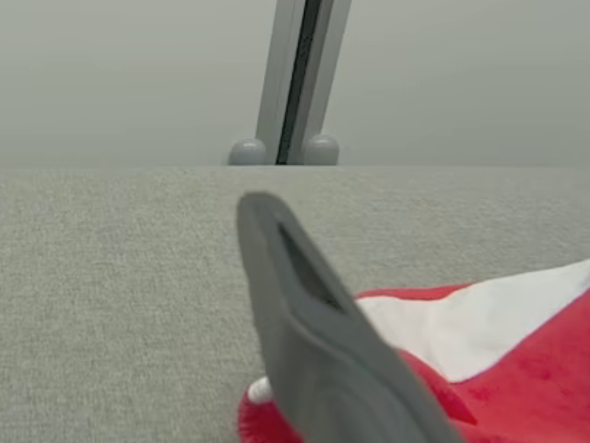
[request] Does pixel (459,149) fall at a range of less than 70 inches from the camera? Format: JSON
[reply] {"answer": true}
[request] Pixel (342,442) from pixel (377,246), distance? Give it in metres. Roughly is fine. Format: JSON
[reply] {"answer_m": 0.31}
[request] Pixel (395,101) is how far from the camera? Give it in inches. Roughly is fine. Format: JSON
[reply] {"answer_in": 32}
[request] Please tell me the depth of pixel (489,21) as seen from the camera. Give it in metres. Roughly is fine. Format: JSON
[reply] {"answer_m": 0.80}
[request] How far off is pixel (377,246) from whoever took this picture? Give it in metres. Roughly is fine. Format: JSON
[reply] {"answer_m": 0.38}
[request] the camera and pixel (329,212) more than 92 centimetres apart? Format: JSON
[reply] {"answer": false}
